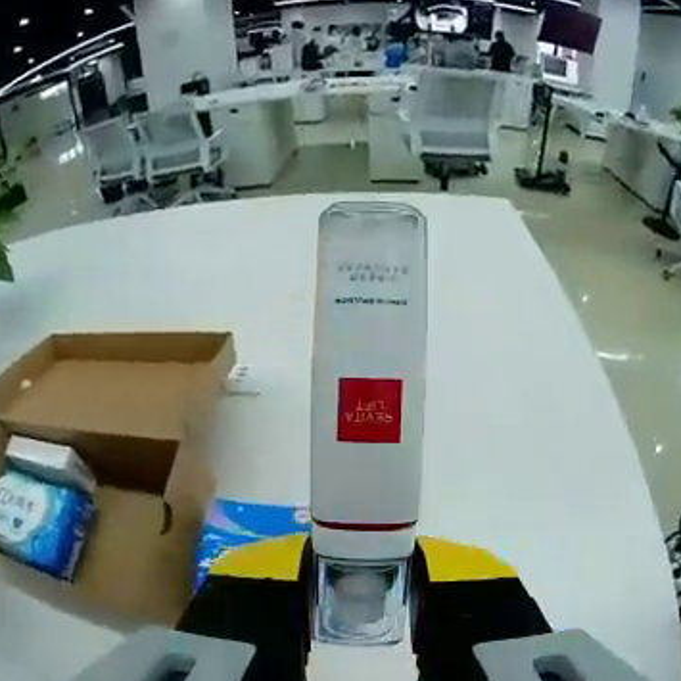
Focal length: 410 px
- nearer item, the soft blue pack at column 39, row 518 vs the red label: red label
- the red label width across (cm): 1.4
- spatial distance the red label at column 371, row 399 to the soft blue pack at column 39, row 518 (cm): 41.1
